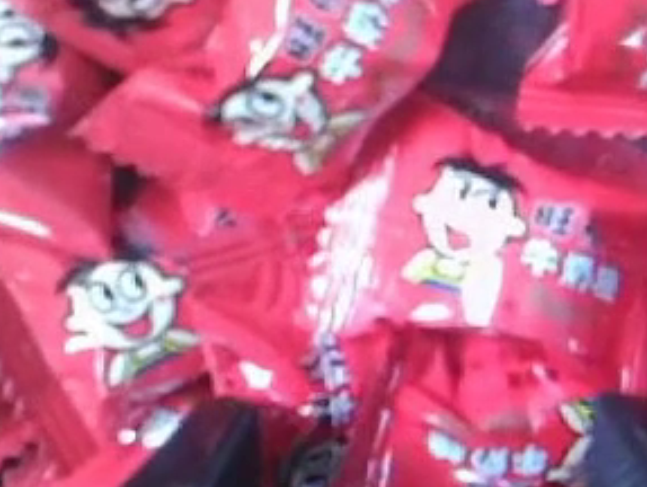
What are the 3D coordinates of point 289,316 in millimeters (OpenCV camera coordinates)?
(-4, 8, 124)

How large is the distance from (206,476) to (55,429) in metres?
0.04

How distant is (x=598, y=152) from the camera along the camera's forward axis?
119mm

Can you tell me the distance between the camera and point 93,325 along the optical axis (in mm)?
125

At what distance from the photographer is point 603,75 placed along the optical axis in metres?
0.11

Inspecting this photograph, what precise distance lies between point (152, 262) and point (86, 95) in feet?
0.06

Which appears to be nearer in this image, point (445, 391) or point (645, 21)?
point (645, 21)

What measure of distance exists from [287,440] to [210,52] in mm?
44

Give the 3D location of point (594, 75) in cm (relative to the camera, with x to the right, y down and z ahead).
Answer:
(2.7, -1.7, 11.0)

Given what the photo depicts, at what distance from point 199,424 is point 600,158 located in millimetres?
51

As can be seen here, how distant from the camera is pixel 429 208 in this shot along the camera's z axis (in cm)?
11.8

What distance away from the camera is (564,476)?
4.96 inches

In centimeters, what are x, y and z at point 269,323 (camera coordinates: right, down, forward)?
(-0.6, 0.9, 12.3)

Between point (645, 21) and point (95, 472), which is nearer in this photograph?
point (645, 21)

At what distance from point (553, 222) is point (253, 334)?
35mm

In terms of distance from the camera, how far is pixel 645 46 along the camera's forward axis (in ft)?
0.35

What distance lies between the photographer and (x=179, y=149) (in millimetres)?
116

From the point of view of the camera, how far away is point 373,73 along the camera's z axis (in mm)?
110

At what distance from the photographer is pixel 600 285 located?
11.8 centimetres
